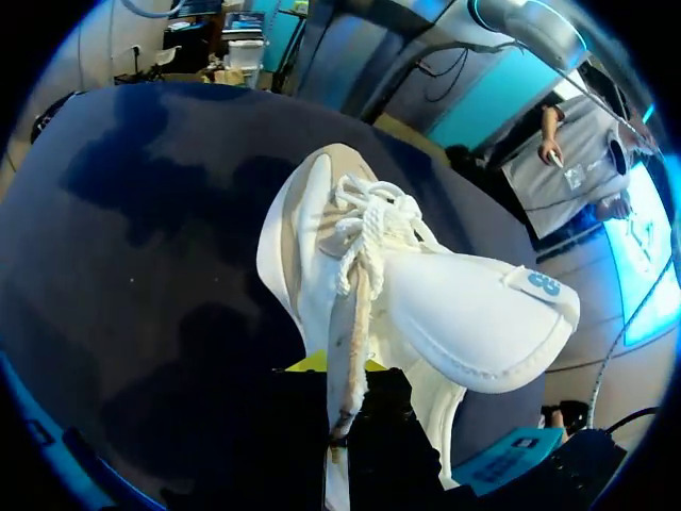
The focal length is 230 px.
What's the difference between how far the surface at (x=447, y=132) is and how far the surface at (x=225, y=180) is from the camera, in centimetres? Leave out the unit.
175

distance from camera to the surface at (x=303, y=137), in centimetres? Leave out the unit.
32

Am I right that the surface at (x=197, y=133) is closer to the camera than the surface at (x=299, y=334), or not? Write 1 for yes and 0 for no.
0

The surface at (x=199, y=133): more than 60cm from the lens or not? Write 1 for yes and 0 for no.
0

